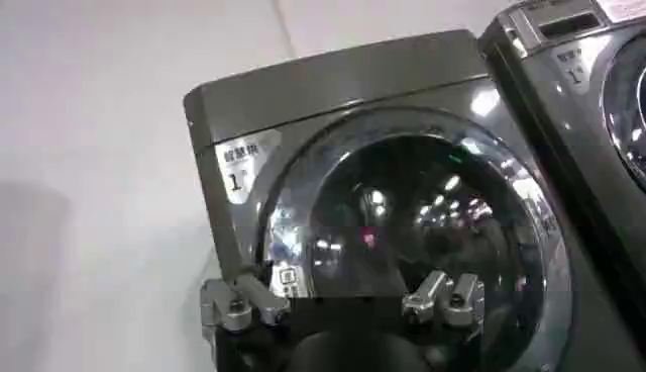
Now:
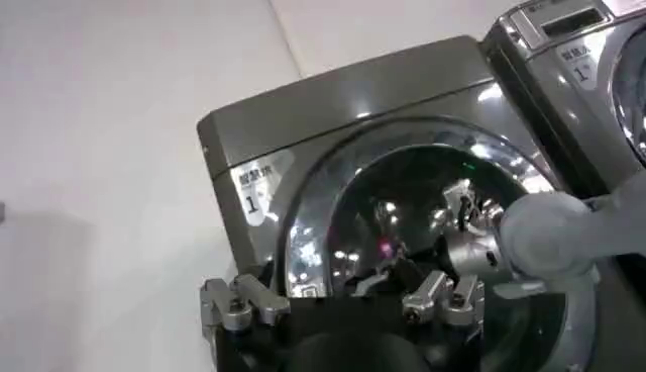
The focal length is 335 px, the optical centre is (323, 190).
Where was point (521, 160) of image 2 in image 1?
[512, 160]
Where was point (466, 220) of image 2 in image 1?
moved
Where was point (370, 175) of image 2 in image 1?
[358, 161]
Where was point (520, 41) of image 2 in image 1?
[517, 40]
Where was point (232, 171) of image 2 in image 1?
[217, 147]
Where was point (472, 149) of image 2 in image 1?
[464, 143]
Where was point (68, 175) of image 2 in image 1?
[48, 147]
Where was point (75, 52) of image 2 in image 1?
[63, 20]
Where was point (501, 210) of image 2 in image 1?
[488, 211]
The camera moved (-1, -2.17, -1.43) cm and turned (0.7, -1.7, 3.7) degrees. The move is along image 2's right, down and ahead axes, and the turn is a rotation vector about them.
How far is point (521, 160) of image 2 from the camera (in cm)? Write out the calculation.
Same point in image 1: (512, 160)
Lens distortion: small
Corrected for the turn = (512, 160) rotated by (-0.7, 1.7, -3.7) degrees = (523, 151)
Disparity in y = 151 − 160 = -9 px, too small to triangulate
Estimated depth ≈ 65.1 cm
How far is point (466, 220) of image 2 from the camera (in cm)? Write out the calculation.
Same point in image 1: it moved, so can't triangulate
Estimated depth ≈ 39.8 cm
